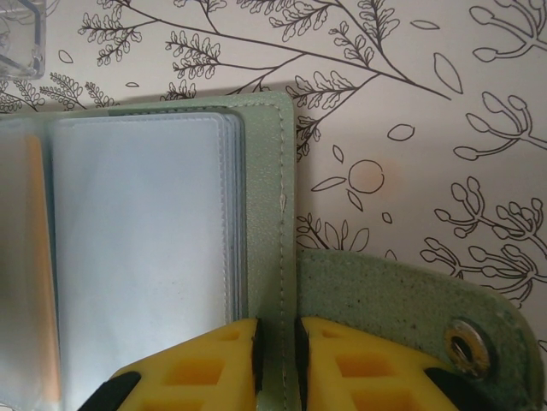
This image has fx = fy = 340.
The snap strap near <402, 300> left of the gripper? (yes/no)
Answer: no
